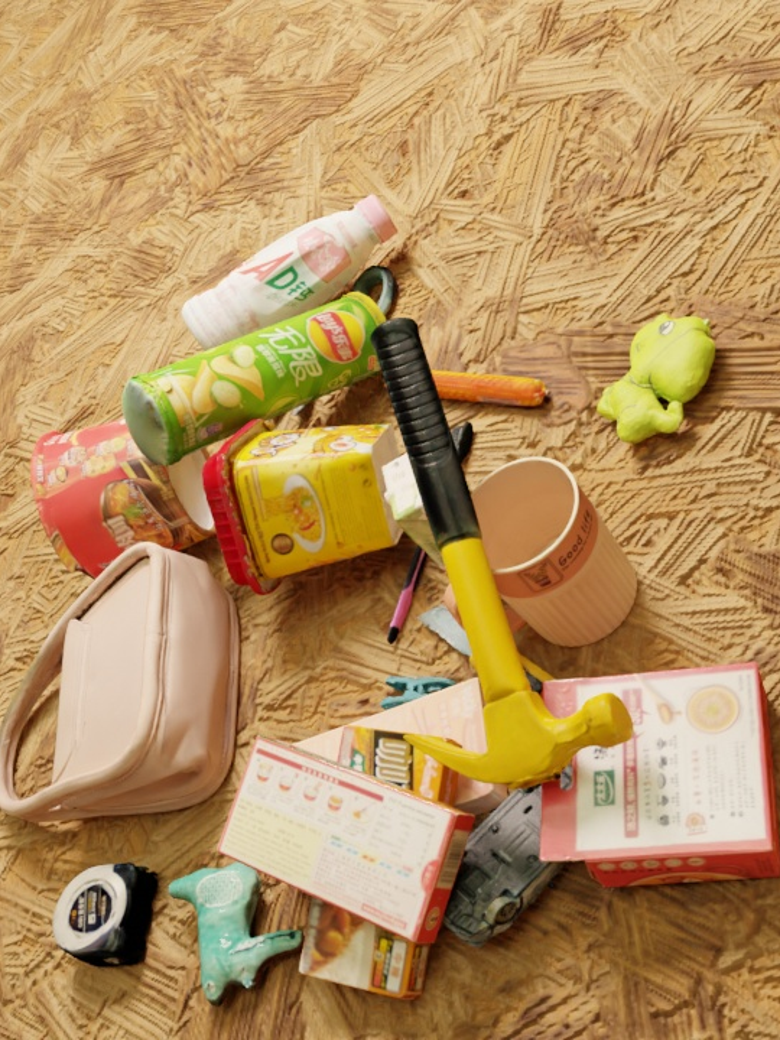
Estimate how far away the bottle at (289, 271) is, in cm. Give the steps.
Endpoints: (187, 327), (394, 223)
Physical span ~ 20.2 cm
Apparent span = sqrt((394 - 187)**2 + (327 - 223)**2) = 232 px
Focal length ~ 1330 px
Distance = focal length * physical span / apparent span = 1330 * 20.2 / 232 = 115.8 cm
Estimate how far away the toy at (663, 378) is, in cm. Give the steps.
Endpoints: (695, 315), (624, 441)
Physical span ~ 10.2 cm
Apparent span = sqrt((695 - 624)**2 + (441 - 315)**2) = 145 px
Distance = focal length * physical span / apparent span = 1330 * 10.2 / 145 = 93.6 cm
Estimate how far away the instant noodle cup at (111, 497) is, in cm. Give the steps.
Endpoints: (34, 497), (204, 498)
Physical span ~ 13.8 cm
Apparent span = sqrt((204 - 34)**2 + (498 - 497)**2) = 170 px
Distance = focal length * physical span / apparent span = 1330 * 13.8 / 170 = 108.0 cm
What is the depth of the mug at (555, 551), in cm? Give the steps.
Endpoints: (516, 459), (590, 644)
Physical span ~ 12.7 cm
Apparent span = sqrt((590 - 516)**2 + (644 - 459)**2) = 199 px
Distance = focal length * physical span / apparent span = 1330 * 12.7 / 199 = 84.9 cm
